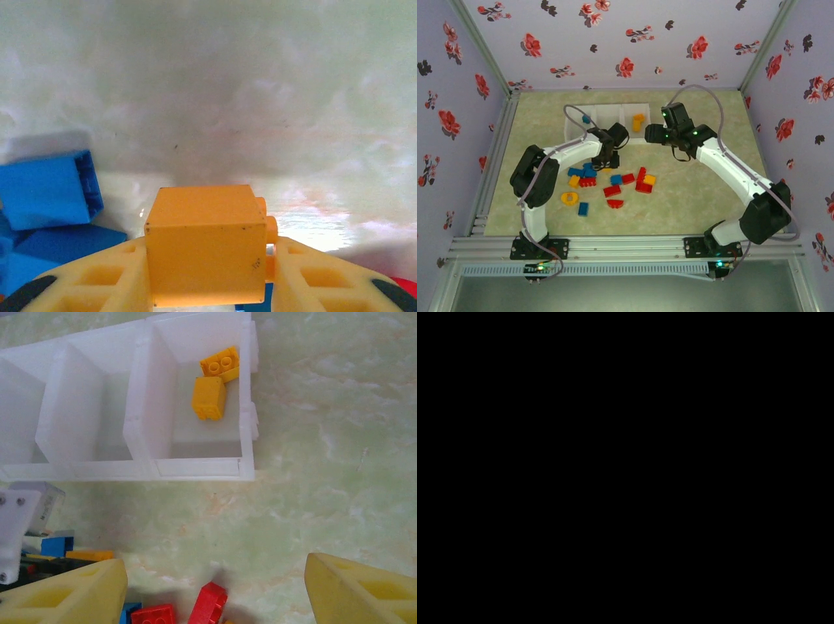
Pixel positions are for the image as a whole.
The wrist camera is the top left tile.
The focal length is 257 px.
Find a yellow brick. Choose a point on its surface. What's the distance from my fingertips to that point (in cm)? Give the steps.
Where the fingertips would meet: at (211, 235), depth ≈ 9.5 cm
Yellow brick: at (205, 244), depth ≈ 8.0 cm
Forward = object depth - fingertip depth = 8.0 - 9.5 = -1.5 cm
Right of the fingertips ≈ -0.2 cm
Down from the fingertips ≈ -0.2 cm
Straight-line distance = sqrt(forward^2 + right^2 + down^2) = sqrt((-1.5)^2 + (-0.2)^2 + (-0.2)^2) = 1.5 cm
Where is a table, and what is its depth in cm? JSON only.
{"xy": [261, 97], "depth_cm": 11.6}
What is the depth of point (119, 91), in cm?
11.7
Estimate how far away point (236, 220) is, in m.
0.082
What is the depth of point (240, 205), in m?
0.092
